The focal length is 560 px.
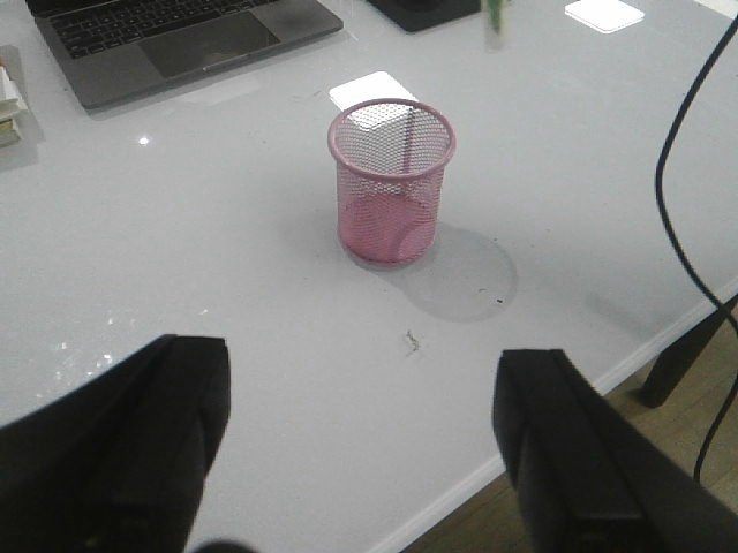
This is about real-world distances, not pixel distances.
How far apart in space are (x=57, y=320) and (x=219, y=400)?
14.33 inches

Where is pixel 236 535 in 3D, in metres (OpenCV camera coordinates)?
(-0.075, 0.160, 0.320)

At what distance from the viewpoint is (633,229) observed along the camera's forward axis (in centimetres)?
47.1

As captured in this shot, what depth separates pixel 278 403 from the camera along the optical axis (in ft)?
1.215

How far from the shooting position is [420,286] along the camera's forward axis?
43.2 centimetres

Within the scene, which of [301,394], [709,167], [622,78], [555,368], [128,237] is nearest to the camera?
[555,368]

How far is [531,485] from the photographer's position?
0.088 metres

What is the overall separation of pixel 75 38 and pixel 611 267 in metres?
0.607

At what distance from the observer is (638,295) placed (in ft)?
1.406

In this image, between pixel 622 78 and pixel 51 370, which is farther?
pixel 622 78

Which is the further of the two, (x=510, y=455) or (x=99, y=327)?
(x=99, y=327)

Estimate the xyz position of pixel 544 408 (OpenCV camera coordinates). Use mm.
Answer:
(28, 25, 91)

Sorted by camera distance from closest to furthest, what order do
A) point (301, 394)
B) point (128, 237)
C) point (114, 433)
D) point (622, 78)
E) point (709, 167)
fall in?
1. point (114, 433)
2. point (301, 394)
3. point (128, 237)
4. point (709, 167)
5. point (622, 78)

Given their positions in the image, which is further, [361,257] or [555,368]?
[361,257]

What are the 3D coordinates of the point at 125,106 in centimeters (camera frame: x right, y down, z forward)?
(-24.7, -14.6, 57.4)

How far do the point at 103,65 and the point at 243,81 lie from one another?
0.489ft

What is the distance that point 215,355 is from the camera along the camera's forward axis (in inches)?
4.14

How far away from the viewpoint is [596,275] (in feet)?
1.442

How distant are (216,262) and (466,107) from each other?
0.301 meters

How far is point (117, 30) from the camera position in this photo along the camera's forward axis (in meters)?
0.651

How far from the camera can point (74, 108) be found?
1.874 feet

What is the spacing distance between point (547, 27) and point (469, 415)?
0.512m

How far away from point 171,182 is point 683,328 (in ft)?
1.407
